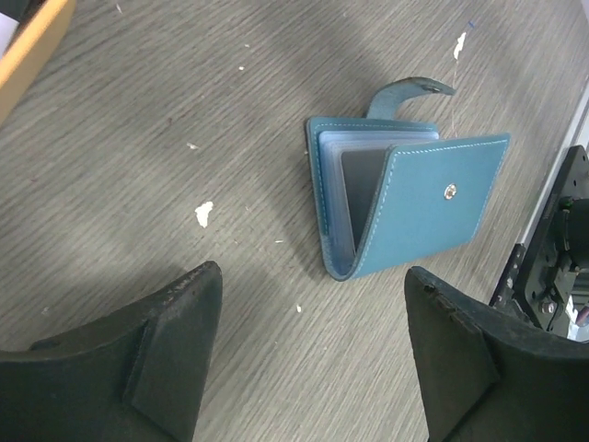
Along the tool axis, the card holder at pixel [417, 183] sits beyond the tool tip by 1.6 in.
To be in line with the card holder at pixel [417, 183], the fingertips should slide 1.8 in to the right.
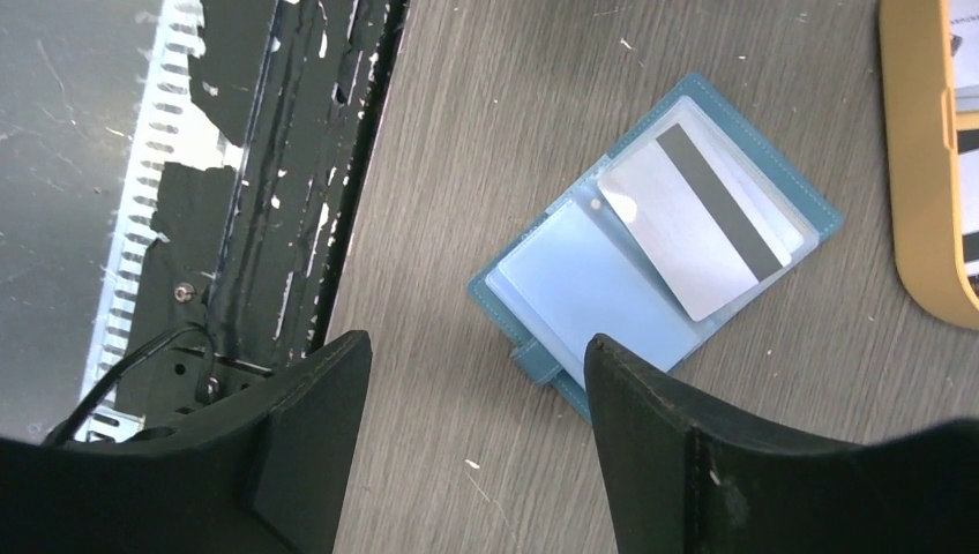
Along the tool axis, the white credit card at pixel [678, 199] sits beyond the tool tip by 4.1 in.
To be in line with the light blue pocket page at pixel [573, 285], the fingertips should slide 1.9 in to the right.
